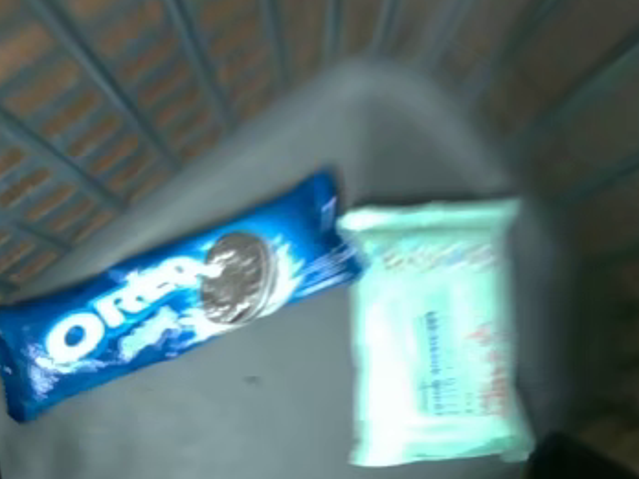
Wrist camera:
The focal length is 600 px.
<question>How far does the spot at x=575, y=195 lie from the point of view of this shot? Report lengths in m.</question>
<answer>0.297</answer>
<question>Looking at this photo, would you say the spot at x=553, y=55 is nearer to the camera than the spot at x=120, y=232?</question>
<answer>Yes.</answer>
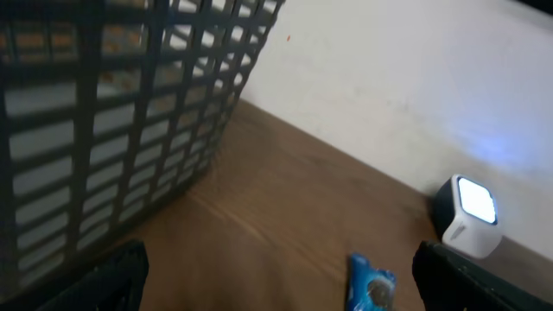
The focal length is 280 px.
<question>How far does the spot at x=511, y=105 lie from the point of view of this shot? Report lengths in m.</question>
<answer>0.506</answer>
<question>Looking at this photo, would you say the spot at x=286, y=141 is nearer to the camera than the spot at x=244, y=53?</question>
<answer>No.</answer>
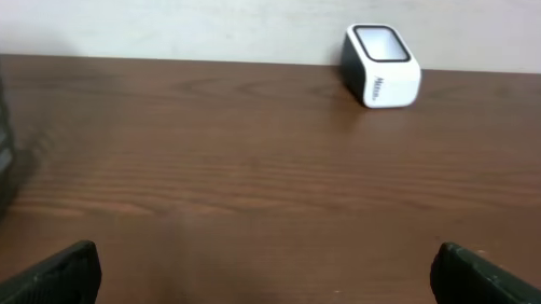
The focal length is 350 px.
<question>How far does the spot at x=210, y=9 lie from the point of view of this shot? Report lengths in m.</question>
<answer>0.551</answer>
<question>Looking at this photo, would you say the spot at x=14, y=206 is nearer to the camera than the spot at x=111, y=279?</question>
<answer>No.</answer>
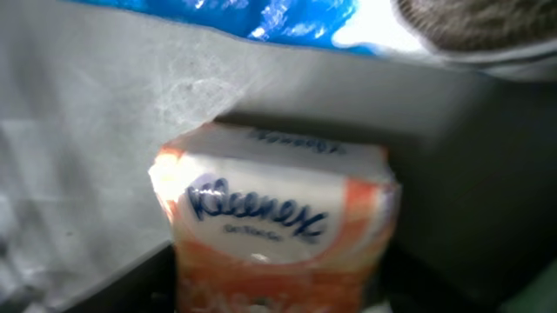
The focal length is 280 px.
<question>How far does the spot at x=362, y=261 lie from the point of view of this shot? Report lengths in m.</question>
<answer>0.060</answer>
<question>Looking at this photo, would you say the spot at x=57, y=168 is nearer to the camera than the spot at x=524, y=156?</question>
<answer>No.</answer>
